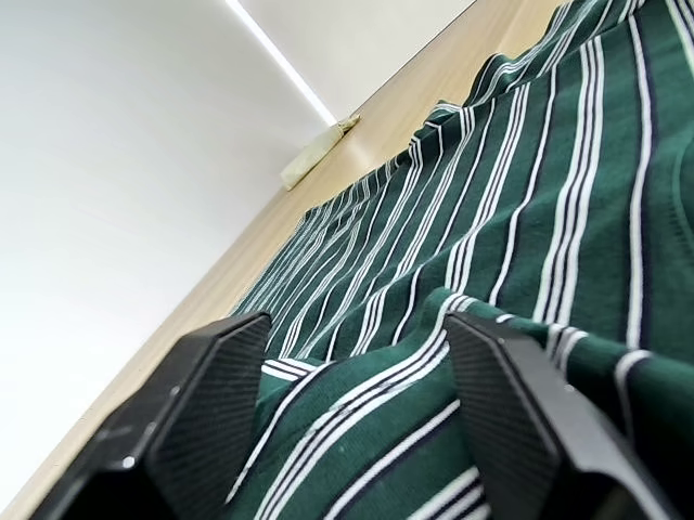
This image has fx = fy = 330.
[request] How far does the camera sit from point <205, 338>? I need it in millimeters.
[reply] 72 millimeters
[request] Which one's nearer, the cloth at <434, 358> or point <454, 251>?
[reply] The cloth at <434, 358>
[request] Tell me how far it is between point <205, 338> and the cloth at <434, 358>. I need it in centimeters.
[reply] 7.4 centimeters
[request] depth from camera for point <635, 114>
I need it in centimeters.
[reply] 13.6 centimeters
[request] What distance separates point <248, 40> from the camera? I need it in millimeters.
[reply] 872 millimeters
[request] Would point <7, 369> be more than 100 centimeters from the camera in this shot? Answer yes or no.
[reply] No
